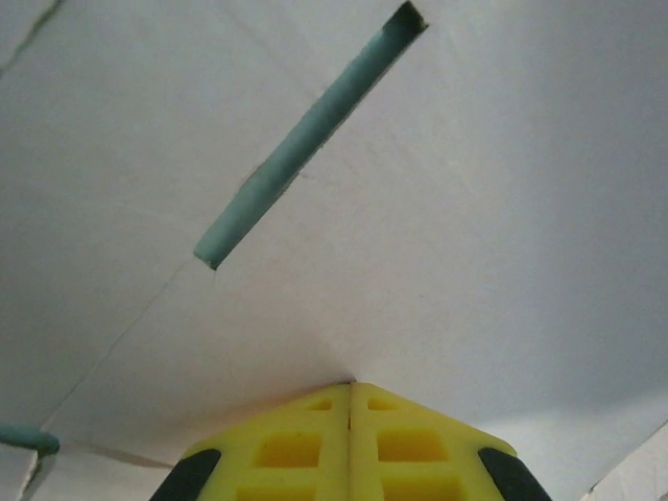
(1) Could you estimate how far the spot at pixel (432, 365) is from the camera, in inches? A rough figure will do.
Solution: The camera is 4 in from the spot at pixel (432, 365).
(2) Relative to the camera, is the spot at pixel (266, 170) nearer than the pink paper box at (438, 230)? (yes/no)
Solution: Yes
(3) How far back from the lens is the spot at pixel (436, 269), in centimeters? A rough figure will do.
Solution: Close to 9 cm.
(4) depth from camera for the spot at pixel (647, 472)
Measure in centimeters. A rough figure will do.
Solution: 21 cm or so.
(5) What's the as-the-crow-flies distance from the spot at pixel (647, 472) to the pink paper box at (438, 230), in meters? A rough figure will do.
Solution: About 0.22 m apart.
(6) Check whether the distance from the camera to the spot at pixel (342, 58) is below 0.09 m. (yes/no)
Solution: Yes
